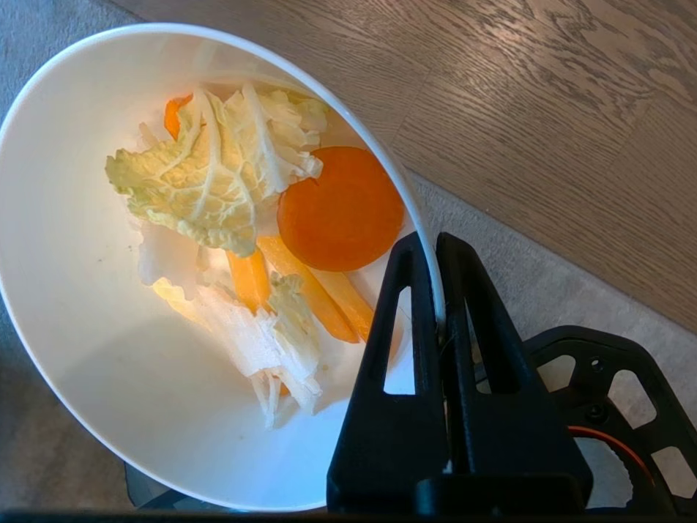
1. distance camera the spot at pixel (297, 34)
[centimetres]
The camera is 70.1 cm from the spot at pixel (297, 34).
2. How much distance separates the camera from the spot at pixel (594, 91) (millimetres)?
Depth: 657 mm.
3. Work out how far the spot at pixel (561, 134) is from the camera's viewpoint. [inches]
I'd estimate 26.8 in.
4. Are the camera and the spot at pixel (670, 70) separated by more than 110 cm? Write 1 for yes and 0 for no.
0
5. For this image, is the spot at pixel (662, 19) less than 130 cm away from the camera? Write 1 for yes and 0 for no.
1
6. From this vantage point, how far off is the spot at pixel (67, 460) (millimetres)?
Around 980 mm.
